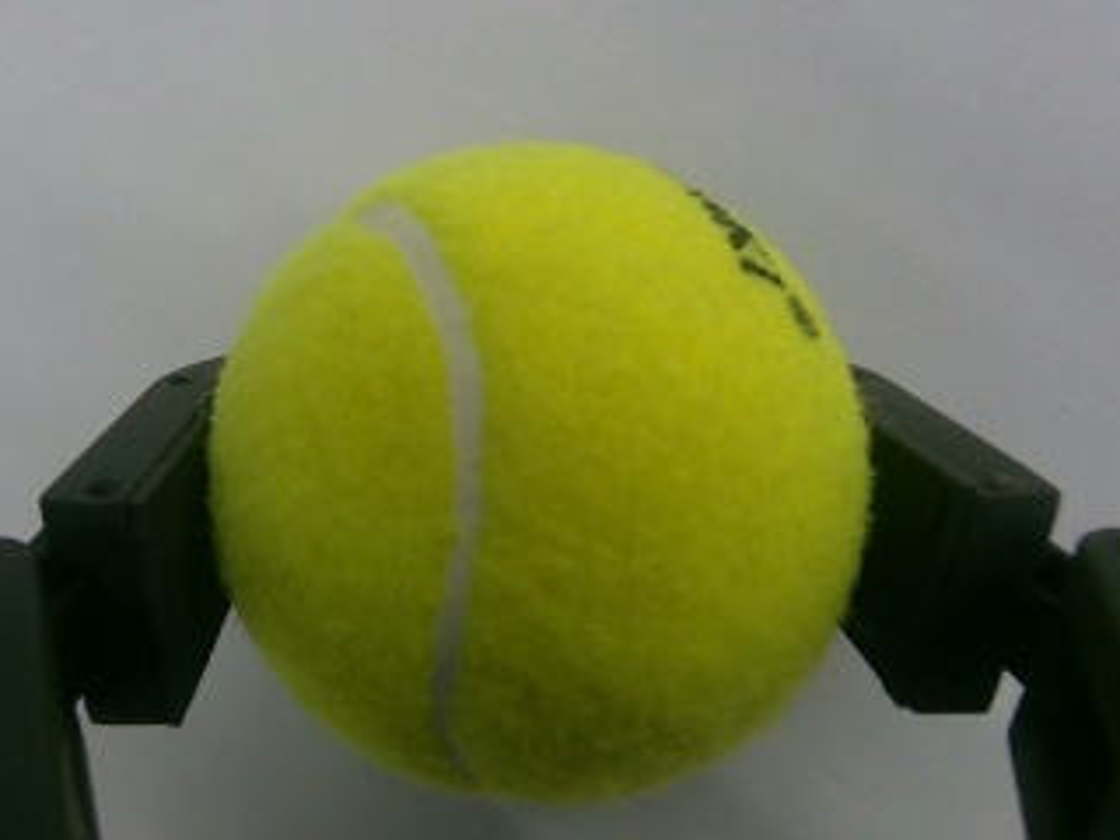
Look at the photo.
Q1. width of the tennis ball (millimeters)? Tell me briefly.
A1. Somewhere near 64 mm.

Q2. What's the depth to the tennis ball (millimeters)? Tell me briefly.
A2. 63 mm, roughly.

